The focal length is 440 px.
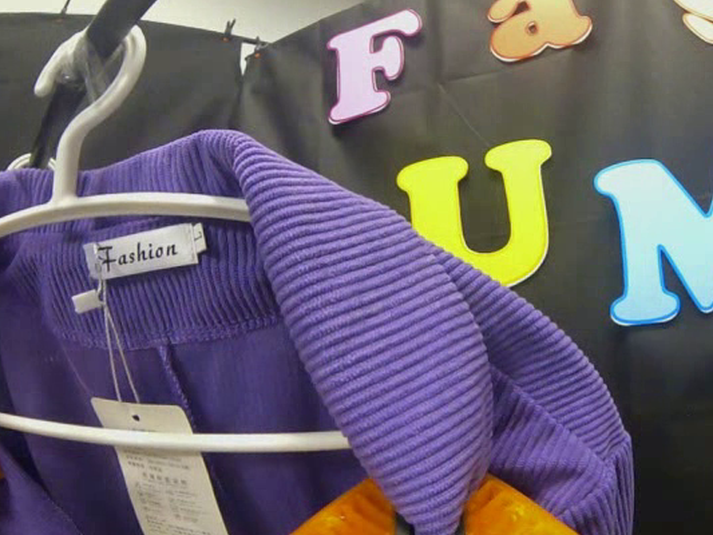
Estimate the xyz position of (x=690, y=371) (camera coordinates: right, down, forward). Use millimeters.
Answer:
(547, 203, 528)

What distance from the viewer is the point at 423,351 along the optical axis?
10.8cm

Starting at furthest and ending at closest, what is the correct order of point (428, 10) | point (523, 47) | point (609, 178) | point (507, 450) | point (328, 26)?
point (328, 26)
point (428, 10)
point (523, 47)
point (609, 178)
point (507, 450)

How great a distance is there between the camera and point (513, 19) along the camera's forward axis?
30.09 inches

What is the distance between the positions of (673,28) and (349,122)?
80.7cm

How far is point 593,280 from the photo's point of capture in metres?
0.66

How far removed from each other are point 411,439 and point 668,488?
2.536 ft

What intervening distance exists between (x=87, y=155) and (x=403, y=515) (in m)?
1.22

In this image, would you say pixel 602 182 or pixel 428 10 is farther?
pixel 428 10

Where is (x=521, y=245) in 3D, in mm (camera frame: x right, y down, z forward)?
(308, -47, 756)

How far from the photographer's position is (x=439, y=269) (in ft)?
0.40

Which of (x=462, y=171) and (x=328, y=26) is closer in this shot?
(x=462, y=171)

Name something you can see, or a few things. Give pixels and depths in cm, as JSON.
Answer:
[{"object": "white paper tag", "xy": [166, 475], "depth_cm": 15.0}]

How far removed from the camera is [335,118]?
1.05 metres

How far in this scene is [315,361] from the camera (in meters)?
0.11

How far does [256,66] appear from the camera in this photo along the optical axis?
1283 millimetres

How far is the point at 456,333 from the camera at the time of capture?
0.11 m

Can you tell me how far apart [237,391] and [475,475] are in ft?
0.30
